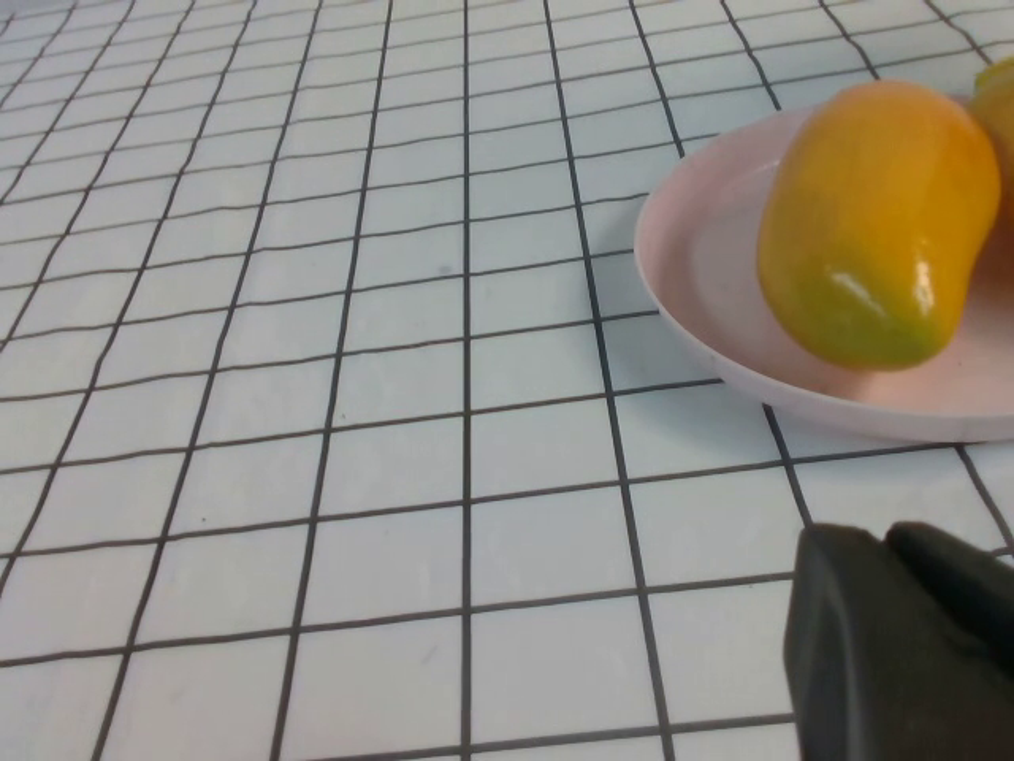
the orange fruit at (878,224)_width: 0.061m
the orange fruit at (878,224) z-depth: 0.262m
